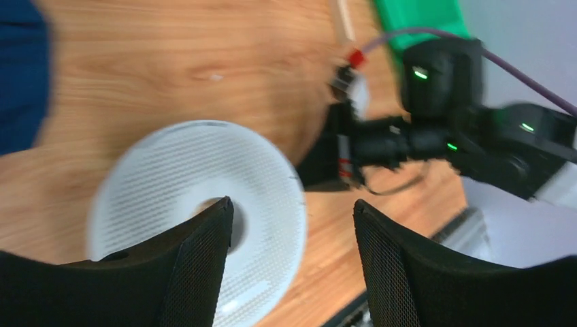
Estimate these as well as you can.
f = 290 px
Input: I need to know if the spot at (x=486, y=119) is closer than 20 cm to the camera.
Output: No.
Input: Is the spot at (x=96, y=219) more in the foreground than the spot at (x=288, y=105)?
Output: Yes.
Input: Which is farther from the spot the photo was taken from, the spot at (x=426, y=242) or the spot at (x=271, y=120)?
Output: The spot at (x=271, y=120).
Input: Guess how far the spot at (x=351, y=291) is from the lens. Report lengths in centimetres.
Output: About 44.3 cm.
